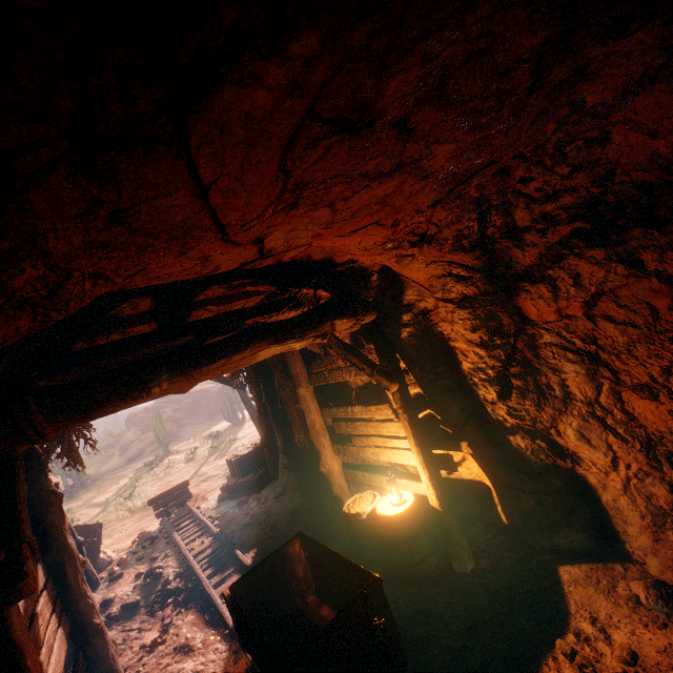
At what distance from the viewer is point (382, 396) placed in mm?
5641

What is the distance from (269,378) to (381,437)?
320 centimetres

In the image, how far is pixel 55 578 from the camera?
4246mm

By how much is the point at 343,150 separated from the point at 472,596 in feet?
16.8

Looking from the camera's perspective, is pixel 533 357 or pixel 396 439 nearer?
pixel 533 357

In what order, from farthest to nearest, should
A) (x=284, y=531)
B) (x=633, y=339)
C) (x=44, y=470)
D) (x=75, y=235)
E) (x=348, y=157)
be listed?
(x=284, y=531) > (x=44, y=470) > (x=633, y=339) > (x=348, y=157) > (x=75, y=235)

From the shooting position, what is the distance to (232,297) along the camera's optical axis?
4035mm

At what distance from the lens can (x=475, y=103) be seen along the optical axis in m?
1.82

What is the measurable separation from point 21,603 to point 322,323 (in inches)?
150

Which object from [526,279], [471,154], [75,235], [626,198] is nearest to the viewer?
[75,235]

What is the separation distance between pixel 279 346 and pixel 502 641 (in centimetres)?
383

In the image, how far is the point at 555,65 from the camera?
5.65 feet

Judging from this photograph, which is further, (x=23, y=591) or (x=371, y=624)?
(x=371, y=624)

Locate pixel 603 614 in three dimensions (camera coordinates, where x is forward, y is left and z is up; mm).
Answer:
(3449, -2732, -2851)

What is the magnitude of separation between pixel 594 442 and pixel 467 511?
8.91 ft

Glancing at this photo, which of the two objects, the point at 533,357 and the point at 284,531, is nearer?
the point at 533,357

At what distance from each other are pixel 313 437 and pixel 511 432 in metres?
3.81

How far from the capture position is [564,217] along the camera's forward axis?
9.68ft

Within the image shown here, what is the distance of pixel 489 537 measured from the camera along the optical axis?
5035mm

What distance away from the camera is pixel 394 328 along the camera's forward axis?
443 cm

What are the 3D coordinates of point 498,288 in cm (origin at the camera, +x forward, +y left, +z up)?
(353, -170, 50)

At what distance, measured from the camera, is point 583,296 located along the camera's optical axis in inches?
123

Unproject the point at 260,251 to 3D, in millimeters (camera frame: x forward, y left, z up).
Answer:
(2848, 645, 716)
